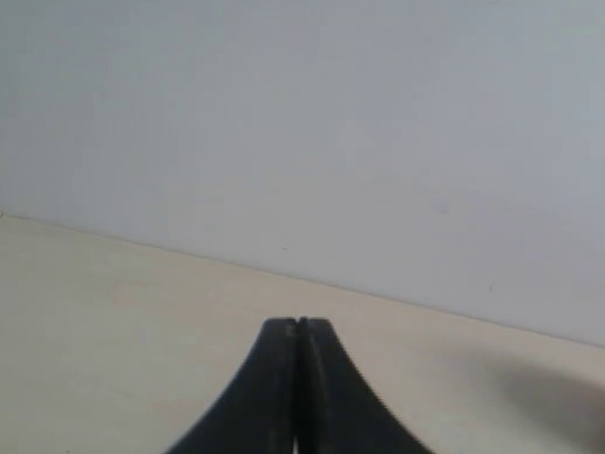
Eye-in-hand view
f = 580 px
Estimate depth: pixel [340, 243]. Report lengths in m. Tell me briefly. In this image, the depth of pixel [340, 243] is roughly 0.693 m.
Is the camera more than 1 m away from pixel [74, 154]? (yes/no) no
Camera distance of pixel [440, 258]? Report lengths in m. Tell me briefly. From the viewpoint of this photo, pixel [440, 258] is 0.688 m away.
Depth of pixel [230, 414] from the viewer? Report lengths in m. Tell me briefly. From the viewpoint of this photo, pixel [230, 414] is 0.080 m away.
